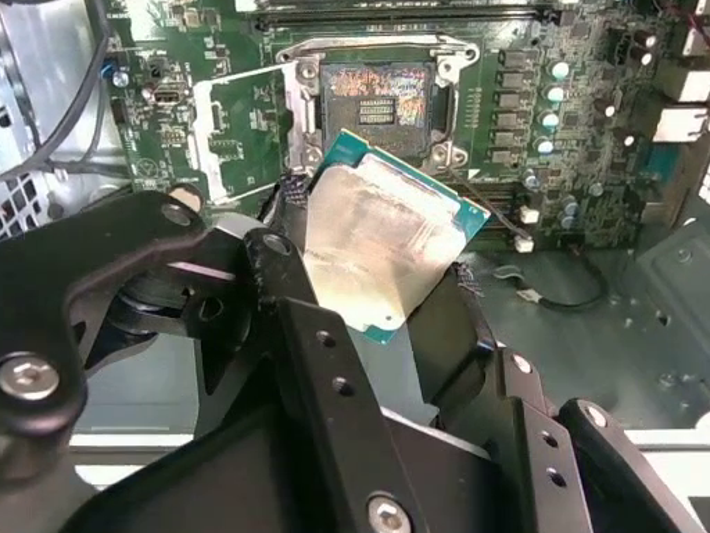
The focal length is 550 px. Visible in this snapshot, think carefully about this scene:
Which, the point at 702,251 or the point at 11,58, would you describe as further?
the point at 11,58

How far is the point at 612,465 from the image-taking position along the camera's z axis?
0.101 metres

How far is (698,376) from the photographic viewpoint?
0.242 m

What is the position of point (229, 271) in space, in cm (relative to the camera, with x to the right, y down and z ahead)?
(-2.5, 0.1, 10.8)

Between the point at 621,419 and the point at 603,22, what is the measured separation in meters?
0.189

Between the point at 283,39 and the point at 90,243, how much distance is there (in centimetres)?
22.3

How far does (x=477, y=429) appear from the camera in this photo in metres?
0.106

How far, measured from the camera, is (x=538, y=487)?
0.080 meters

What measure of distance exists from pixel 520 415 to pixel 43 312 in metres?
0.077

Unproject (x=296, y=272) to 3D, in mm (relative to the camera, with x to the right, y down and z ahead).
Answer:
(-11, 1, 106)

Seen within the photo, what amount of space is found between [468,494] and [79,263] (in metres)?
0.066

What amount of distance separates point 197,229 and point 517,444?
0.223ft

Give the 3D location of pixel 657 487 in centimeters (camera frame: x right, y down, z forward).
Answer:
(5.3, 3.9, 9.7)

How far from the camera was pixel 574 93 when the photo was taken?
0.967 ft

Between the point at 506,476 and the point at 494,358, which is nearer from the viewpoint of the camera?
the point at 506,476

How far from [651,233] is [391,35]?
0.188 metres

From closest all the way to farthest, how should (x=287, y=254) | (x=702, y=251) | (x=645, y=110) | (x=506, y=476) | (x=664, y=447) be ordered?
(x=506, y=476), (x=287, y=254), (x=664, y=447), (x=702, y=251), (x=645, y=110)

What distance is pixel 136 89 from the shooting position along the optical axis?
28.9 cm

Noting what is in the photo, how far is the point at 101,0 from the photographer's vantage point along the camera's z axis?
265 mm

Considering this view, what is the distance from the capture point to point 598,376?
265 mm

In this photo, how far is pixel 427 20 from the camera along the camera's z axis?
272 millimetres

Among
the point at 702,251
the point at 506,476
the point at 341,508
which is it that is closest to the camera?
the point at 341,508

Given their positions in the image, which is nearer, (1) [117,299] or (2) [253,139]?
(1) [117,299]
